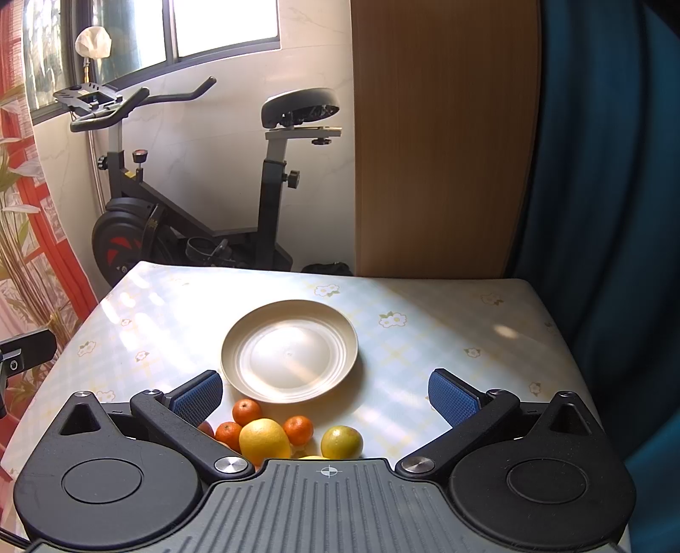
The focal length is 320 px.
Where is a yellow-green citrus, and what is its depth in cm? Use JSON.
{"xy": [341, 443], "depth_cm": 31.0}
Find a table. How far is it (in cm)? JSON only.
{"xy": [425, 340], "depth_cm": 47.1}
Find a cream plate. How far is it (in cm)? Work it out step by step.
Pixel: (255, 379)
Edges: (221, 352), (358, 352)
Size in pixels = 358 - 221 = 137 px
Actual size ~ 19.8 cm
Depth = focal length * actual size / size in pixels = 320 * 19.8 / 137 = 46.2 cm
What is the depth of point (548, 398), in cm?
35.7
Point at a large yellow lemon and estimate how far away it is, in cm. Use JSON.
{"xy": [264, 440], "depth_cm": 30.7}
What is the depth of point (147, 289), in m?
0.622
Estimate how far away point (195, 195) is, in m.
1.213
